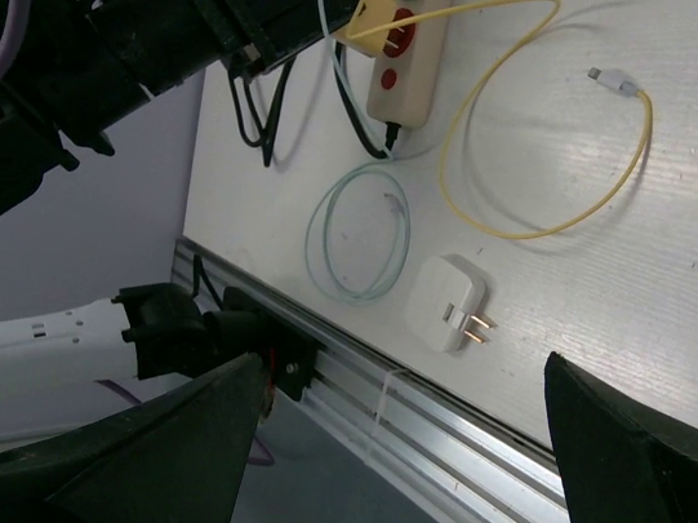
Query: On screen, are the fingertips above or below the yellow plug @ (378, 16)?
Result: In the picture, the fingertips are below the yellow plug @ (378, 16).
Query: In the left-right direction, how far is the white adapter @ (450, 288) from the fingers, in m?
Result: Estimate: 0.027m right.
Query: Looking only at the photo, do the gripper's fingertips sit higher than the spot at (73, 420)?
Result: Yes.
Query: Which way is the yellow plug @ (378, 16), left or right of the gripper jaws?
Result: Going by the photo, left.
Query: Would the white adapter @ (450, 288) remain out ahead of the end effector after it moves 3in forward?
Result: yes
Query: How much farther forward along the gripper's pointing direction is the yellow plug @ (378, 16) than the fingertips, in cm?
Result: Roughly 31.2cm ahead of the tips.
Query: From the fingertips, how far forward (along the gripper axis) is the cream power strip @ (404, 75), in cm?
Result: Approximately 30.5cm.
